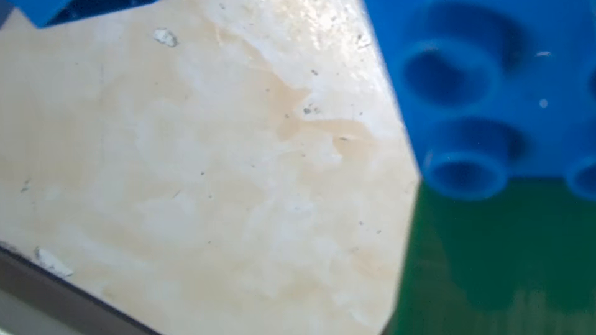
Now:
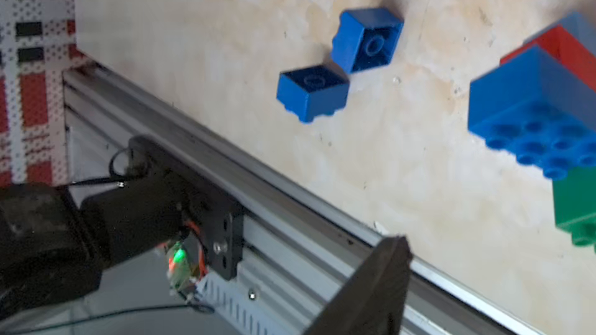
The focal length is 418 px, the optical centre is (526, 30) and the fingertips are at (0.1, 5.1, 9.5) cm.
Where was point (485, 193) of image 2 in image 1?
[317, 270]
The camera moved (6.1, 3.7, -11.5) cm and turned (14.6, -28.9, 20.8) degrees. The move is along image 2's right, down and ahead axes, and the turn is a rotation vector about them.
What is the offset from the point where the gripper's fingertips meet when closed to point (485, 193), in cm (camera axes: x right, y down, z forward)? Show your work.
Match in image 1: (317, 270)
Lens distortion: small
Corrected for the turn = (317, 270) rotated by (-14.6, 28.9, -20.8) degrees = (652, 446)
Disparity in y = 446 - 193 = 253 px
Pixels from centre = 446 - 30 = 416 px
Depth = (focal length * move down - pixels from centre * move ahead) / disparity = (418 * 3.7 - 416 * (-11.5)) / 253 = (1546.6 - (-4784)) / 253 = 6330.6 / 253 = 25.0 cm
Right of the camera: about -2.4 cm
Down from the camera: about 9.1 cm
From the fingertips = (right, down, depth) - fingertips = (-2.4, 9.1, 25.0) - (0.1, 5.1, 9.5) = (-2.5, 4.0, 15.5) cm
Is that point where the fingertips would close? no
